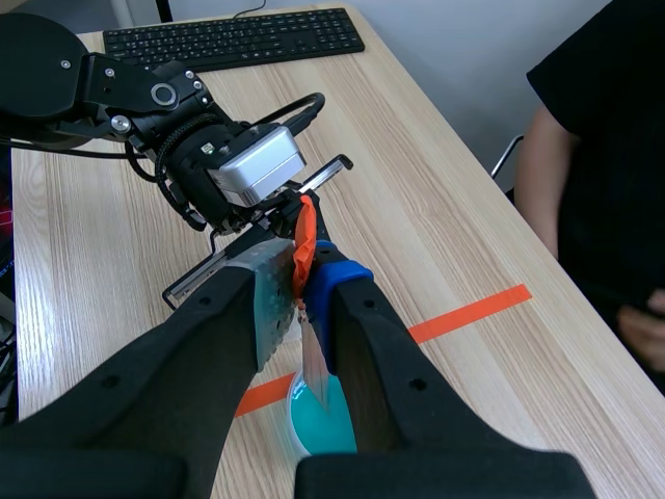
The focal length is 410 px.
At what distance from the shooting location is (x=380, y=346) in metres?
0.076

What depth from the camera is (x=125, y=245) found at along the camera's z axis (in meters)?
0.469

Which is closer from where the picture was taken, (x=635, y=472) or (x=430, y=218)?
(x=635, y=472)

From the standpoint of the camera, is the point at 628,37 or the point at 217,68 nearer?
the point at 628,37

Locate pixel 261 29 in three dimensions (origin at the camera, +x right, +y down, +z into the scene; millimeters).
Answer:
(-134, -377, 698)

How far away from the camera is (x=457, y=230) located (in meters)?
0.532

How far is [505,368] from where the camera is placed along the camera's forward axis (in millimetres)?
440

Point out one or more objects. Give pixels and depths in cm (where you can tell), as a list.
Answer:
- keyboard (239, 36): 68.1 cm
- orange strip (303, 241)

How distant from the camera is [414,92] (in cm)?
67.7

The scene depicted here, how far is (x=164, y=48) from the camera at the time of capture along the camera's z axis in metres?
0.643

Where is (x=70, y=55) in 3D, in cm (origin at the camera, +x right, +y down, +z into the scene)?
(-16.4, -11.7, 24.5)

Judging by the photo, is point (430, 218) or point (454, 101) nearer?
point (430, 218)

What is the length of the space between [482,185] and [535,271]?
145 mm

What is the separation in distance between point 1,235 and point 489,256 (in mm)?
1187

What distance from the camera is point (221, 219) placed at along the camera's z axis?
11.00 inches

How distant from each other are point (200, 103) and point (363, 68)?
0.481 m

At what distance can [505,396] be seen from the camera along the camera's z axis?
423 millimetres

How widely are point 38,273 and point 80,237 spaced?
0.057 m
